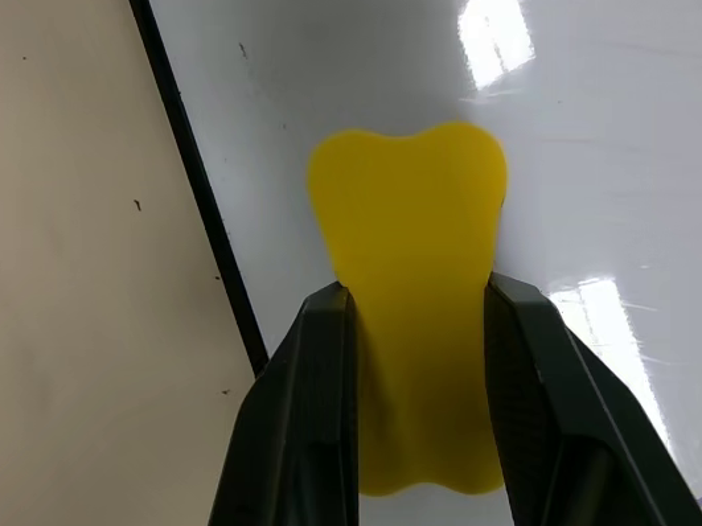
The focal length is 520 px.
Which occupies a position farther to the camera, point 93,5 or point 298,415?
point 93,5

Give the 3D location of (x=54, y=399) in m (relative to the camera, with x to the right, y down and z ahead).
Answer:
(-0.058, 0.027, 0.103)

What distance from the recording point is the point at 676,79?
93 mm

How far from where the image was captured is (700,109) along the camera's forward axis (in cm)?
9.3

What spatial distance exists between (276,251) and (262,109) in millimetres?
29

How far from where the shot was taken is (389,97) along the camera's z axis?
9.9 centimetres

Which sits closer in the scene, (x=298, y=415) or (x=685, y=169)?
(x=298, y=415)

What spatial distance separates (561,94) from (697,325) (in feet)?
0.175

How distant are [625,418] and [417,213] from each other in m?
0.042

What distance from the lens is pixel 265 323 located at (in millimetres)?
109

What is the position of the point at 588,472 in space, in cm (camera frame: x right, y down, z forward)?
(2.8, 2.5, 6.2)

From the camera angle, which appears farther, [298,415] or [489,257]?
[489,257]

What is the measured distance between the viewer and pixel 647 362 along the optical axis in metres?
0.103

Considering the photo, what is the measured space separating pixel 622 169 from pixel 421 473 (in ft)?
0.221

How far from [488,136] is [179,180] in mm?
64

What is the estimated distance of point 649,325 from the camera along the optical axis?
0.335 ft

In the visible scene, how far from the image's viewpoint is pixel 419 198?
86 mm

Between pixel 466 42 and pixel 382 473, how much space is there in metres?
0.081

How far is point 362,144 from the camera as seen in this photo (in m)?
0.086

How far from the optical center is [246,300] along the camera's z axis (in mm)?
111

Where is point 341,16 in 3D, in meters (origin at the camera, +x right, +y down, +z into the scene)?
(-0.002, -0.048, 0.099)
